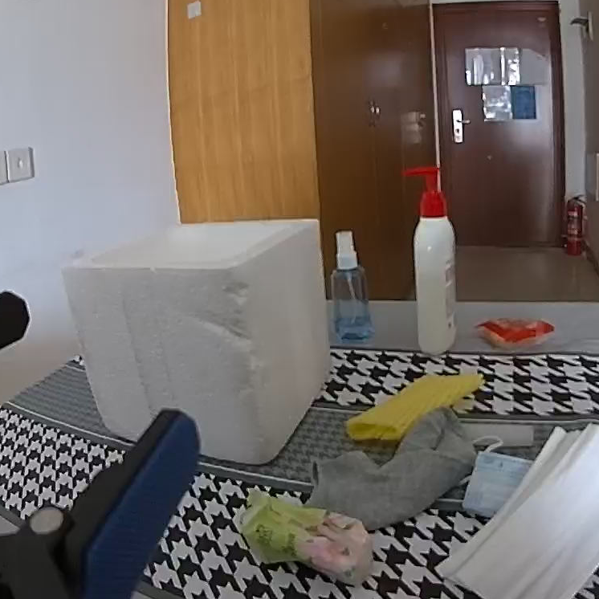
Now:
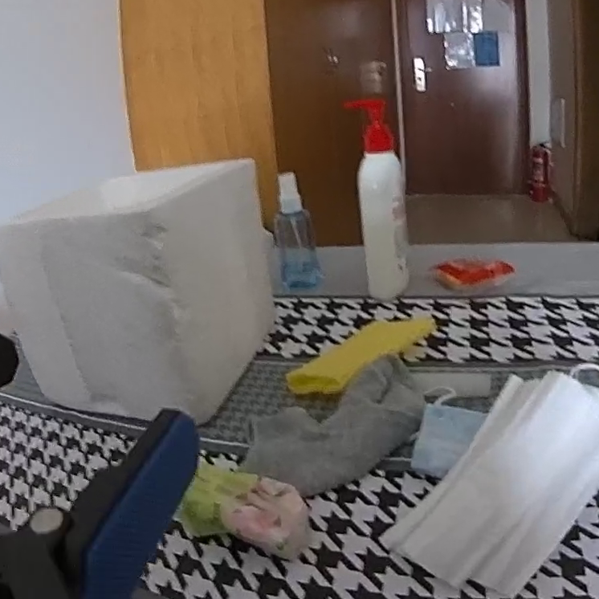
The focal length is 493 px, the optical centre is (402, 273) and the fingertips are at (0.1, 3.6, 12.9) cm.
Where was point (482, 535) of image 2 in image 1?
[526, 567]
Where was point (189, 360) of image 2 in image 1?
[259, 406]
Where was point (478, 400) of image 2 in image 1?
[522, 449]
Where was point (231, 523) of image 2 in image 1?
[304, 551]
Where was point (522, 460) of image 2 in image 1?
[563, 502]
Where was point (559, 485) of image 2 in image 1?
[594, 524]
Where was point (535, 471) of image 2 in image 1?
[574, 512]
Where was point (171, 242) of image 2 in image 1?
[251, 297]
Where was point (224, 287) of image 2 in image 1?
[288, 338]
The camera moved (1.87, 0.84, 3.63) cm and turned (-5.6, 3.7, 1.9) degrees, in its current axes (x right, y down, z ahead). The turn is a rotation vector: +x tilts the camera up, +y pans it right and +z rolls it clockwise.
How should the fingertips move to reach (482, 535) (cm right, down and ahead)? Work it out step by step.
In image 1: (526, 567)
Lens distortion: too large to triangulate
Depth by eye ≈ 20.2 cm
Right of the camera ≈ 3.7 cm
Down from the camera ≈ 12.1 cm
From the fingertips = (right, down, depth) - fingertips = (3.7, 12.1, 20.2) - (0.1, 3.6, 12.9) = (3.6, 8.5, 7.3) cm
Between the fingers? no
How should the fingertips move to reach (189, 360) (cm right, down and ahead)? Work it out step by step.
In image 1: (259, 406)
Lens distortion: too large to triangulate
Depth by eye ≈ 29.8 cm
Right of the camera ≈ -13.9 cm
Down from the camera ≈ 5.7 cm
From the fingertips = (right, down, depth) - fingertips = (-13.9, 5.7, 29.8) - (0.1, 3.6, 12.9) = (-14.0, 2.1, 16.9) cm
Between the fingers? no
